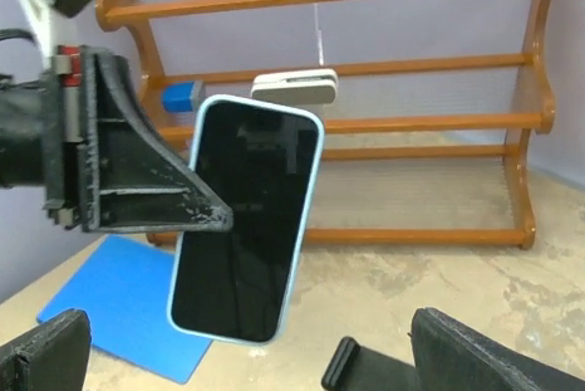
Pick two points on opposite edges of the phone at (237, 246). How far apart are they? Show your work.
True span ~ 14.9 cm
Endpoints: (220, 340), (265, 103)
Span in pixels = sqrt((265 - 220)**2 + (340 - 103)**2) = 241 px
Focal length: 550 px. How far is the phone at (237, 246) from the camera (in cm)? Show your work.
Depth = focal length * true span / span in pixels = 550 * 14.9 / 241 = 34.0 cm
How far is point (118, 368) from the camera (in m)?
0.639
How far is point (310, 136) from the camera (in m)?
0.325
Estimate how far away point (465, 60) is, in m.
0.667
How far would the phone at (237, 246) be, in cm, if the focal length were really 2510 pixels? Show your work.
Depth = focal length * true span / span in pixels = 2510 * 14.9 / 241 = 155.2 cm
